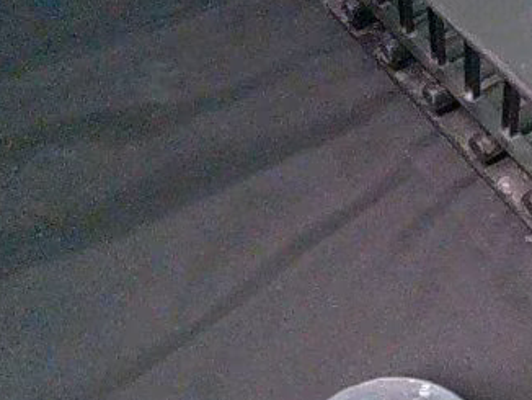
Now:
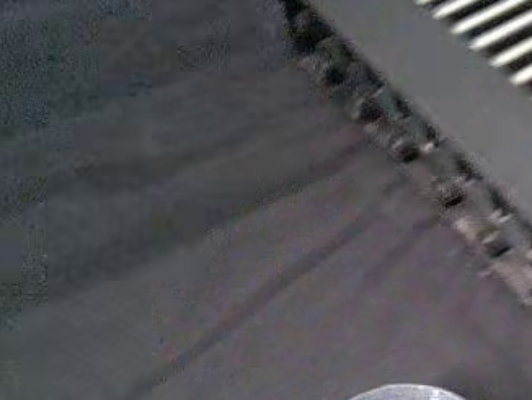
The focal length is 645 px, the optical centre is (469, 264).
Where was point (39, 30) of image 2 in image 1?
out of view
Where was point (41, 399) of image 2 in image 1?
[38, 367]
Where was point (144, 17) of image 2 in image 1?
out of view
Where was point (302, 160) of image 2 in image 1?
[326, 110]
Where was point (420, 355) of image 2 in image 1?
[457, 328]
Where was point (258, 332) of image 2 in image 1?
[277, 298]
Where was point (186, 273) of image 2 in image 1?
[198, 231]
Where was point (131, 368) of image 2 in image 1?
[137, 335]
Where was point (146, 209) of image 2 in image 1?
[153, 161]
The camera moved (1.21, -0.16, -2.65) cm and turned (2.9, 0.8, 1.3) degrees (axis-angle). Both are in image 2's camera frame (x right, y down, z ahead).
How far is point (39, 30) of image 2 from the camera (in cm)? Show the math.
Same point in image 1: out of view, so can't triangulate
Estimated depth ≈ 35.9 cm
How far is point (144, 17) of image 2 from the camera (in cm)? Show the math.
Same point in image 1: out of view, so can't triangulate
Estimated depth ≈ 36.2 cm
